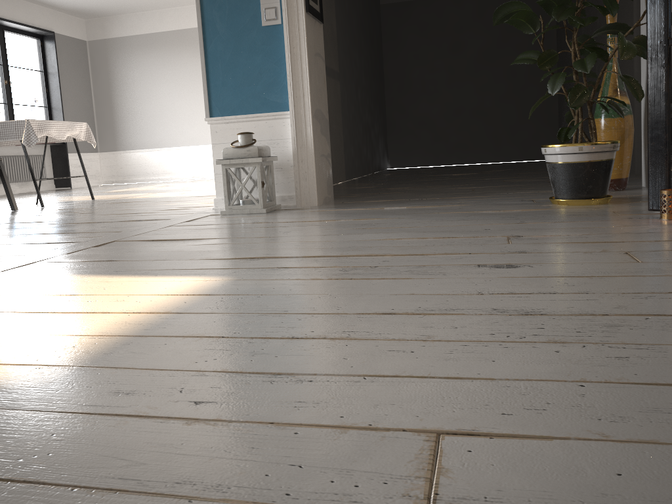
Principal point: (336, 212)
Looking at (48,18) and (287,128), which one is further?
(48,18)

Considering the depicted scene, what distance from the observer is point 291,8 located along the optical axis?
11.5ft

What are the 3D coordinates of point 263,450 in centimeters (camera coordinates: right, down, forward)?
(-8, 27, 65)

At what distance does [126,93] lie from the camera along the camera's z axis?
34.4 feet

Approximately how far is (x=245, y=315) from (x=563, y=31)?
8056 millimetres

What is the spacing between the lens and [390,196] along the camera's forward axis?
399 cm

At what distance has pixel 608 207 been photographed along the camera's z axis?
8.62 feet

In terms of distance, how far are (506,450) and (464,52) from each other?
9.06 m

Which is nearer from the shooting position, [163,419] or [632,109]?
[163,419]

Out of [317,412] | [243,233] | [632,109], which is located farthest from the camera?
[632,109]

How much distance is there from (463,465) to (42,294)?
131 cm

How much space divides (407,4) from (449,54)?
1030mm

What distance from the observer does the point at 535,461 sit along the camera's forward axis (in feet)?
1.94

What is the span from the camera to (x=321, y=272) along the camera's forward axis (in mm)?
1602

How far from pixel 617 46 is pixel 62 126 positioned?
481 centimetres

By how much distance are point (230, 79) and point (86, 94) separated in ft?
26.1

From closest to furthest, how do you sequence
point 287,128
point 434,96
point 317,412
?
1. point 317,412
2. point 287,128
3. point 434,96

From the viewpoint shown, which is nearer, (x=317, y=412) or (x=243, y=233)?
(x=317, y=412)

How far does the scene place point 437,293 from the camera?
4.23 ft

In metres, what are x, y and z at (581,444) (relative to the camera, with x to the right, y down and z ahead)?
(0.26, 0.25, 0.62)

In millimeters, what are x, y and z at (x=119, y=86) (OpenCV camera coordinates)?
(-3917, -2283, 10517)

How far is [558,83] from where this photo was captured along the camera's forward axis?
2723 mm

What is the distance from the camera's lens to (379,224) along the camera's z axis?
253 cm
